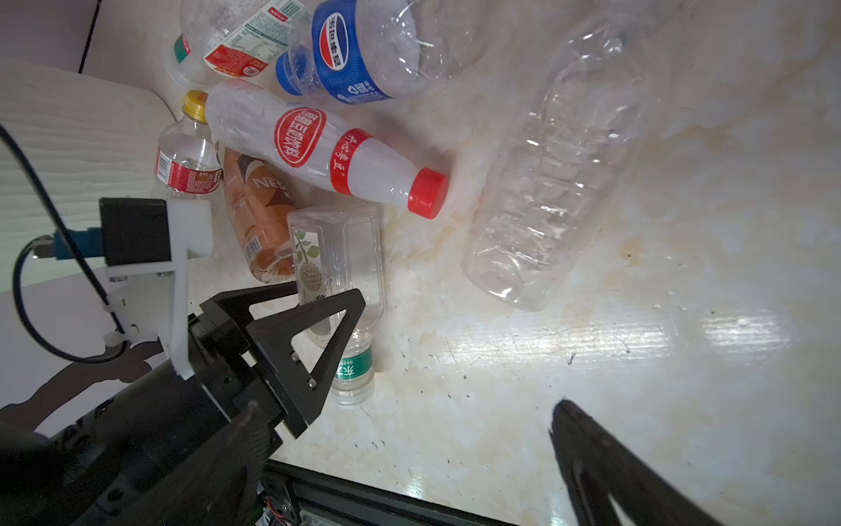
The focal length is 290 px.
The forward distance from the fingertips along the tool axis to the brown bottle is 189 millimetres.
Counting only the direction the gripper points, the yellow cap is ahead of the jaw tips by 270 millimetres.
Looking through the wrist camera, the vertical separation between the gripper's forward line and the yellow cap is 82 millimetres up.
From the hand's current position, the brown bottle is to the left.
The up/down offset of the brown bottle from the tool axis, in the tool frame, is 7 millimetres up.
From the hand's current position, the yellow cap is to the left.
